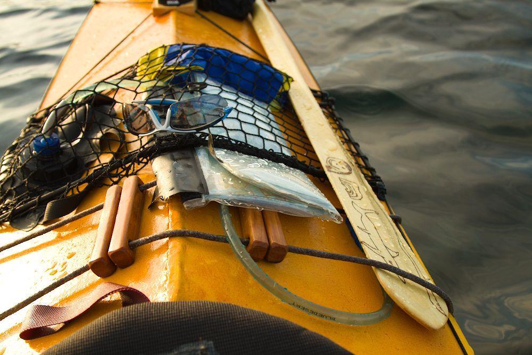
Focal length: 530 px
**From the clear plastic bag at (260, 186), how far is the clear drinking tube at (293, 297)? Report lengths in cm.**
13.3 cm.

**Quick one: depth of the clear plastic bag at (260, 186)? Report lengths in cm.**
61.1 cm.

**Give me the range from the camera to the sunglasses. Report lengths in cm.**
66.3 cm.

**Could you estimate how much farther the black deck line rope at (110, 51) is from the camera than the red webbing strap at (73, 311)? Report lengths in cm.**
50.8 cm.

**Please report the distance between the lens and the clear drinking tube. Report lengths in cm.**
55.7 cm.

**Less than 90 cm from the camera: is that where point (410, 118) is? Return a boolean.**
False

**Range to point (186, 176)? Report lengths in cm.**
60.8 cm.

